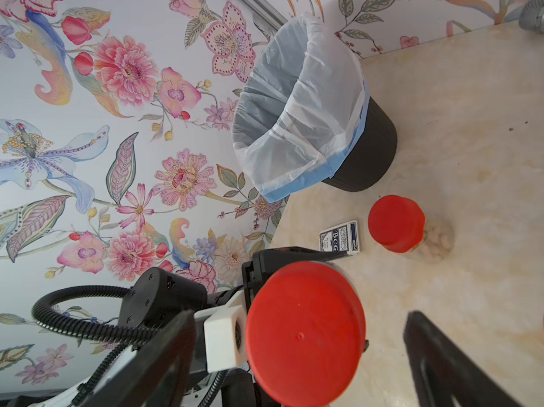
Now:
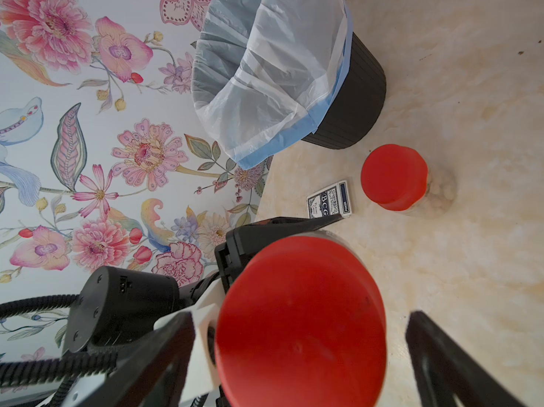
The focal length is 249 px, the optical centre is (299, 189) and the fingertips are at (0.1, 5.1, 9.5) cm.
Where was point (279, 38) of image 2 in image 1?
[309, 105]
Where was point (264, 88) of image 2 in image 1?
[294, 139]
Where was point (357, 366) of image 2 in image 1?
[340, 355]
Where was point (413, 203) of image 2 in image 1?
[412, 247]
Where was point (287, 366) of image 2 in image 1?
[292, 348]
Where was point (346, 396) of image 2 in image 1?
[331, 375]
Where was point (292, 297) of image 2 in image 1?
[301, 301]
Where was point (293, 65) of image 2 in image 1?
[318, 124]
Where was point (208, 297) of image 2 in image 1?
[235, 301]
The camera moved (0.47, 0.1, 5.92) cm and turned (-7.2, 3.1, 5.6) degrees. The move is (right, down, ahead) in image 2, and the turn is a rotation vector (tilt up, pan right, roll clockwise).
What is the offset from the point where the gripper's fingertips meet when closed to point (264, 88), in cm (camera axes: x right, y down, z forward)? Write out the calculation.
In image 1: (294, 139)
Lens distortion: small, but non-square pixels can throw off triangulation
Depth: about 30.0 cm
Right of the camera: about -4.2 cm
Down from the camera: about -11.4 cm
Offset = (right, down, depth) - fingertips = (-4.2, -11.4, 30.0) - (0.1, 5.1, 9.5) = (-4.3, -16.5, 20.5) cm
Would closing now pinch that exact spot? no
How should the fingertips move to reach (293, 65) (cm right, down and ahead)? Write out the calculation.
In image 1: (318, 124)
Lens distortion: small, but non-square pixels can throw off triangulation
Depth: about 28.9 cm
Right of the camera: about -0.7 cm
Down from the camera: about -13.3 cm
Offset = (right, down, depth) - fingertips = (-0.7, -13.3, 28.9) - (0.1, 5.1, 9.5) = (-0.8, -18.4, 19.4) cm
Would closing now pinch that exact spot? no
